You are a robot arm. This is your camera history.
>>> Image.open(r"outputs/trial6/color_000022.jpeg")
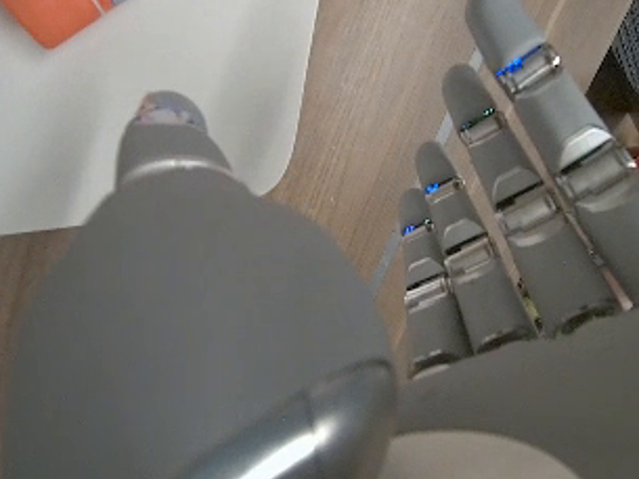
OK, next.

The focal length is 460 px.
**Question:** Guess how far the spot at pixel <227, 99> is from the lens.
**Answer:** 26.5 centimetres

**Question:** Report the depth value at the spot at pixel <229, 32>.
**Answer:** 24.8 centimetres

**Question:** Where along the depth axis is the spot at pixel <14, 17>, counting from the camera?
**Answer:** 18.6 centimetres

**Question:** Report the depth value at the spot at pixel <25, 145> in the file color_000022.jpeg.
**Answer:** 22.2 centimetres

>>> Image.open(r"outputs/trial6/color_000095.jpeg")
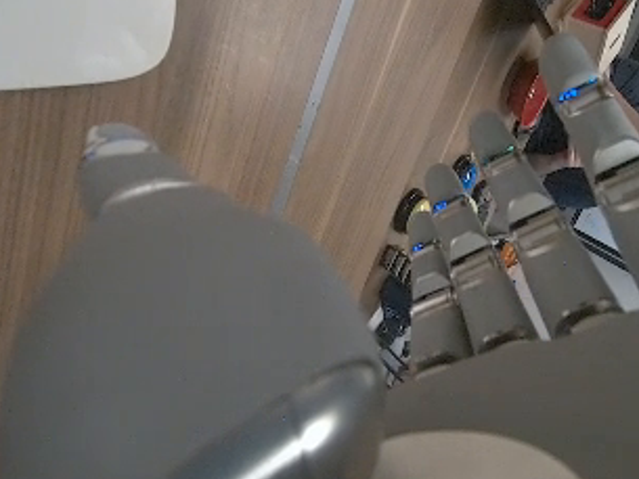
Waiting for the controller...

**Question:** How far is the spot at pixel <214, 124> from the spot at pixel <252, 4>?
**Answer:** 9.2 centimetres

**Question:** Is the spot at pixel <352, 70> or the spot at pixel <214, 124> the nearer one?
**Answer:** The spot at pixel <214, 124>

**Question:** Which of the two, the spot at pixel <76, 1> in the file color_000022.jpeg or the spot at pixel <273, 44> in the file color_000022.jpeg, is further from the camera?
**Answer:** The spot at pixel <273, 44> in the file color_000022.jpeg

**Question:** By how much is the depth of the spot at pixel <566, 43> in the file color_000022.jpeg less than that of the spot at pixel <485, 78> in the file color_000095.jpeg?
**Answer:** 38.2 centimetres

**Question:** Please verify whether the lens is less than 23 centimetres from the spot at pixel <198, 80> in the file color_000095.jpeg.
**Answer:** No

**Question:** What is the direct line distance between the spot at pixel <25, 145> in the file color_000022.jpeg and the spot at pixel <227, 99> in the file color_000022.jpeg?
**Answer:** 9.3 centimetres

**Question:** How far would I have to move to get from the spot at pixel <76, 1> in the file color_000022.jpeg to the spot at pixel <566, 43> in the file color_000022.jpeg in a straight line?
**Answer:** 48.9 centimetres

